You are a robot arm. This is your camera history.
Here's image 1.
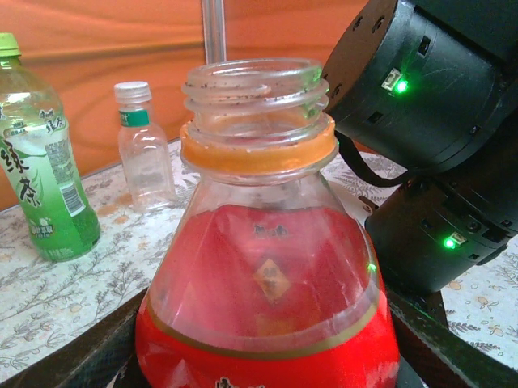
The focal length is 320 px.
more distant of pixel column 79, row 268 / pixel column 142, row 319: Pixel column 79, row 268.
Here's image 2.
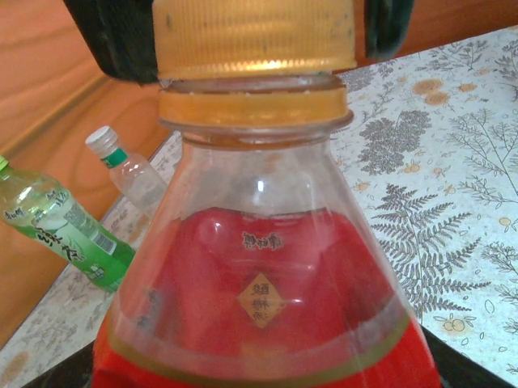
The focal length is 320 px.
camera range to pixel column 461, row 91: 41.6 cm.
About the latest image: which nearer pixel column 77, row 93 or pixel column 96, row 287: Pixel column 96, row 287.
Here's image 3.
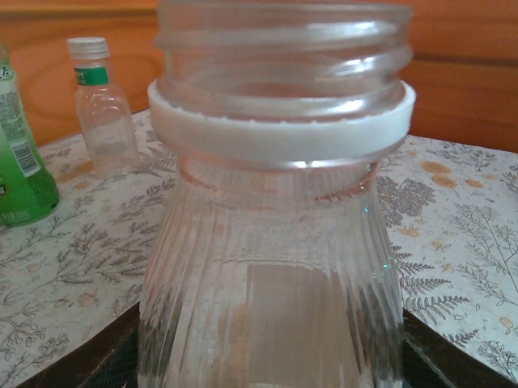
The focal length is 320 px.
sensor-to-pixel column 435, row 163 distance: 46.0 cm.
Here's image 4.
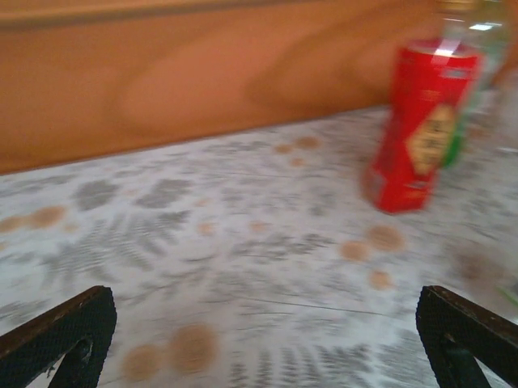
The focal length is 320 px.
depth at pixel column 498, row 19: 31.7 cm.
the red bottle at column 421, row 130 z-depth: 28.6 cm.
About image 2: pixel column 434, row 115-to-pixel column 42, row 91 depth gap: 16.9 cm.
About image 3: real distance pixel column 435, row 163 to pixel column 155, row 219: 39.7 cm.
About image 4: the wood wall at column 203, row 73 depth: 48.5 cm.
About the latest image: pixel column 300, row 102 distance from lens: 56.3 cm.
